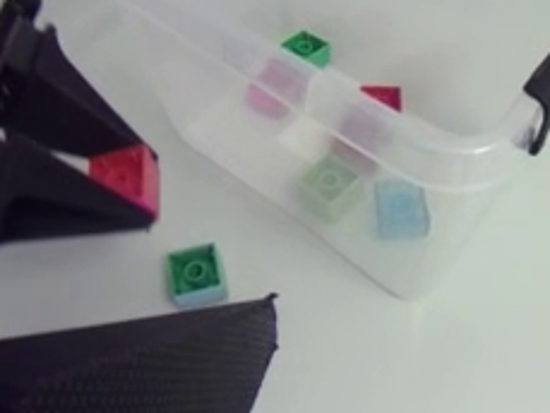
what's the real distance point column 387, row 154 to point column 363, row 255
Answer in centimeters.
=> Around 14.9 centimetres.
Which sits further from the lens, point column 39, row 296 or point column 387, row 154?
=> Point column 39, row 296.
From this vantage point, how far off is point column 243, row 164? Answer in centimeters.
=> Around 36.9 centimetres.
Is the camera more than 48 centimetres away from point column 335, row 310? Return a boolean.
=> False
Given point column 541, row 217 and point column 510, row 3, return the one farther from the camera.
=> Point column 541, row 217.
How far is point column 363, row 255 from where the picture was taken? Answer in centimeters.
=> Around 32.2 centimetres.
